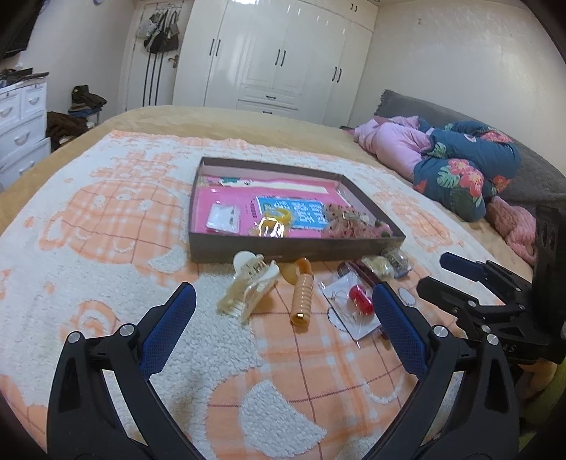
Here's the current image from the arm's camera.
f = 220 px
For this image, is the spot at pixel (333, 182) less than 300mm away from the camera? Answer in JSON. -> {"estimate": false}
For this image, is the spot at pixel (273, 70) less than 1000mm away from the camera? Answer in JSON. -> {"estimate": false}
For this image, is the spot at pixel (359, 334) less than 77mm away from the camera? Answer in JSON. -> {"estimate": false}
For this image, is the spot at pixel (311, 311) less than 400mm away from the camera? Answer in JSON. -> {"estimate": true}
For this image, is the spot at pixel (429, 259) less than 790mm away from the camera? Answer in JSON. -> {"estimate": true}
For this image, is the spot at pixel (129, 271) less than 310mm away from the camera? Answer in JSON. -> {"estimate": true}
